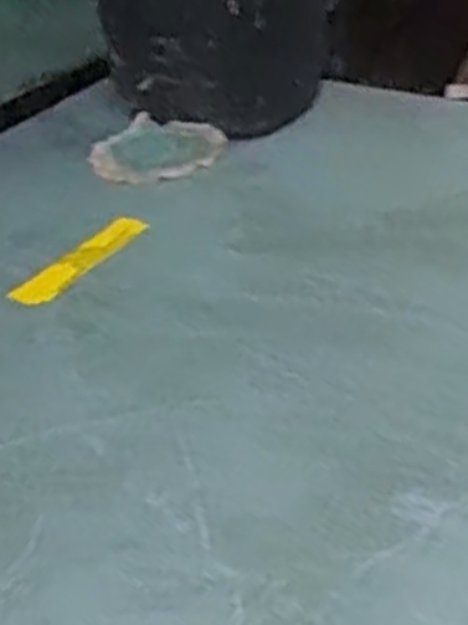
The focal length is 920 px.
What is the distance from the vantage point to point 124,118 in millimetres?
1326

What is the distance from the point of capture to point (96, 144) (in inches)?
50.52

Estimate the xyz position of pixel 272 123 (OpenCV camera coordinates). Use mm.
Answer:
(53, -258, 1285)

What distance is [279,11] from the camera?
1277mm

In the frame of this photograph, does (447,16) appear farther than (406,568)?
Yes

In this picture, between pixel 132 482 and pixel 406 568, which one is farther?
pixel 132 482

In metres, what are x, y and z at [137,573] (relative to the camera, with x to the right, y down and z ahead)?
(-0.071, 0.191, 0.660)

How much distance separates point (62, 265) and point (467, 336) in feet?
1.483

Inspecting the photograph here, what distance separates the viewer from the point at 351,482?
72.0 cm

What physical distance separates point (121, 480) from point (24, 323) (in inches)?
11.67

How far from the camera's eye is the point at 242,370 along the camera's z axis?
33.66 inches

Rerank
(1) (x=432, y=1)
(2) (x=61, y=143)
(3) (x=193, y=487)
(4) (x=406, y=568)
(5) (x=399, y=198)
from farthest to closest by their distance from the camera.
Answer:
(1) (x=432, y=1), (2) (x=61, y=143), (5) (x=399, y=198), (3) (x=193, y=487), (4) (x=406, y=568)

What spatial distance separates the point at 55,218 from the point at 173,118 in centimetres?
26.8

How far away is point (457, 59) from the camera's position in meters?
2.153

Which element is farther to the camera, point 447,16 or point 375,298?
point 447,16

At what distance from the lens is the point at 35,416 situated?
0.824 m

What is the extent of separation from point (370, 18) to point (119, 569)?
1.782 m

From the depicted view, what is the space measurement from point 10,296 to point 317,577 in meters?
0.515

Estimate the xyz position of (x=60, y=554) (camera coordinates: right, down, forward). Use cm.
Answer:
(-13.2, 18.4, 68.3)

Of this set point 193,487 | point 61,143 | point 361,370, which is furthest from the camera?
point 61,143

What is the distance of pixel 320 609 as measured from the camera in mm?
622

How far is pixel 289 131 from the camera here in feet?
4.215

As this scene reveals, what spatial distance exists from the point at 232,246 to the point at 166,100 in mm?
385
